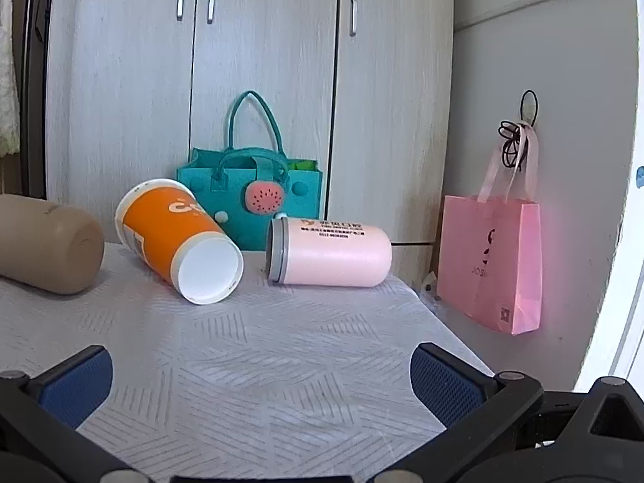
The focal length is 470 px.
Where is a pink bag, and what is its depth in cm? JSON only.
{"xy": [491, 238], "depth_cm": 92.1}
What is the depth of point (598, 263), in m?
0.66
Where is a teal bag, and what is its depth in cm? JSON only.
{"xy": [248, 185], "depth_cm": 92.9}
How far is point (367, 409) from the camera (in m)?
0.26
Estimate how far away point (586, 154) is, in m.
0.70
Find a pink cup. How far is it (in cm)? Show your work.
Location: (307, 252)
Endpoints: (266, 250), (391, 254)
Size in the image = √((391 - 266)² + (254 - 250)²) = 125 px
Physical size ≈ 11.9 cm
Distance from the camera = focal length · physical size / size in the image = 470 · 11.9 / 125 = 44.7 cm
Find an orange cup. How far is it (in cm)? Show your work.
Location: (162, 221)
Endpoints: (154, 271), (205, 212)
Size in the image = √((205 - 154)² + (271 - 212)²) = 78 px
Physical size ≈ 6.8 cm
Distance from the camera = focal length · physical size / size in the image = 470 · 6.8 / 78 = 41.0 cm
